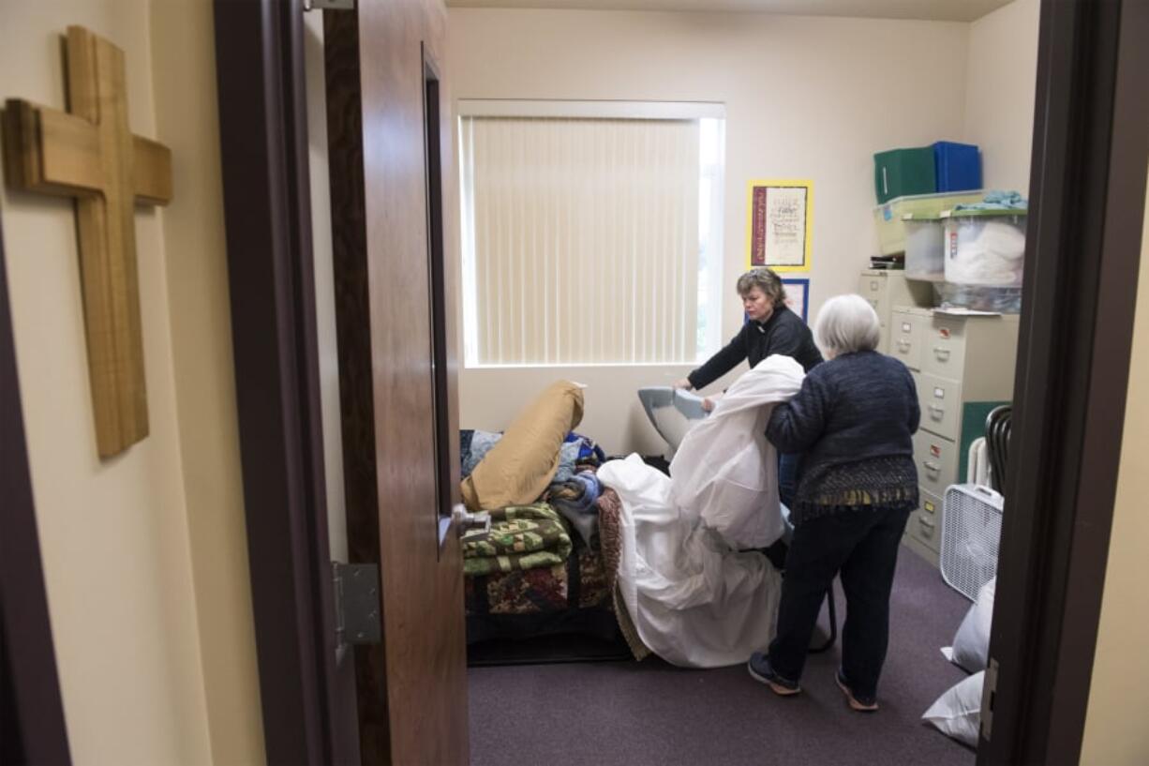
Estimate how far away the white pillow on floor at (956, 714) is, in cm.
227.1
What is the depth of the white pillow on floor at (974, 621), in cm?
252.7
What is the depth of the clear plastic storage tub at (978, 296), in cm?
337.3
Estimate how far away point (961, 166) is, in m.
3.885
